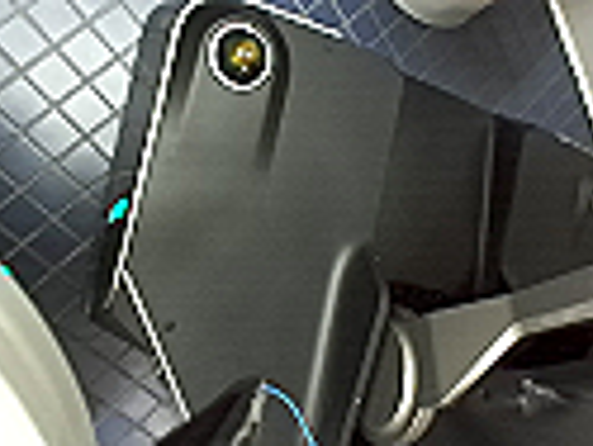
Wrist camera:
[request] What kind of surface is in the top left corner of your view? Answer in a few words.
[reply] A tiled surface
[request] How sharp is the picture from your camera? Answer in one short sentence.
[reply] The picture is blurry and low in resolution, with little fine detail.
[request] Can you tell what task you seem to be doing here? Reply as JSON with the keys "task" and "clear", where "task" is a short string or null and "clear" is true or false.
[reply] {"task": null, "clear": false}
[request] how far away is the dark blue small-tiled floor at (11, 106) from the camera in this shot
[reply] Around 54.8 centimeters.
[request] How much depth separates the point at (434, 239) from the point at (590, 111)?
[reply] Around 45.5 centimeters.
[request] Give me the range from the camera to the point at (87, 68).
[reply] Around 57.2 centimeters.
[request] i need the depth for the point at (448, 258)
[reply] Around 50.6 centimeters.
